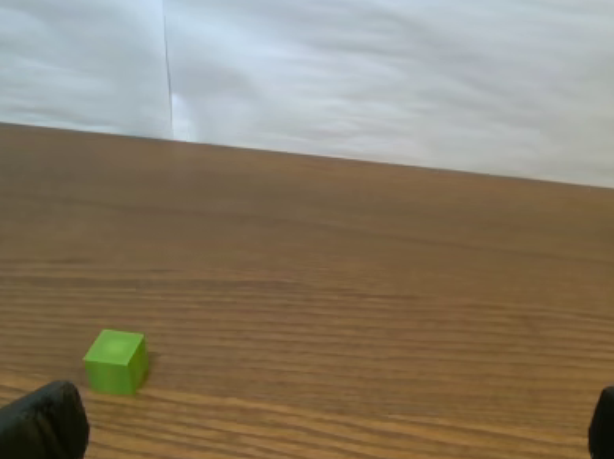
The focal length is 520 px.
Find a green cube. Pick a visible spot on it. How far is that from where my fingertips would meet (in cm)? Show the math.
Where the fingertips would meet: at (340, 407), depth ≈ 9.8 cm
Green cube: at (117, 360), depth ≈ 29.3 cm
Ahead = object depth - fingertip depth = 29.3 - 9.8 = 19.5 cm
Right of the fingertips ≈ -12.7 cm
Down from the fingertips ≈ 3.1 cm
Straight-line distance = √(ahead² + right² + down²) = √(19.5² + (-12.7)² + 3.1²) = 23.5 cm
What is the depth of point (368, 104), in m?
0.589
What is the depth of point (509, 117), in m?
0.583
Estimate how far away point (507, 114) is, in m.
0.582
